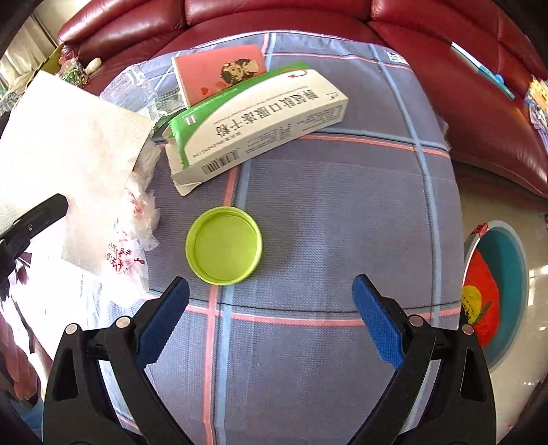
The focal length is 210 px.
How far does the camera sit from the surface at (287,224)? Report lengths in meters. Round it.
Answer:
approximately 0.15 m
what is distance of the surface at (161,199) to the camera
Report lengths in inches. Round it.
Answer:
approximately 7 in
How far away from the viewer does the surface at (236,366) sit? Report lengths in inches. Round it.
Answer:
approximately 5 in
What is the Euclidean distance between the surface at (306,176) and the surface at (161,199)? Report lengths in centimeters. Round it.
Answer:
approximately 13 cm
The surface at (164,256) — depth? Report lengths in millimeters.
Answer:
approximately 155 mm
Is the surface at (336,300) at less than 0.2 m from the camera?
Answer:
yep
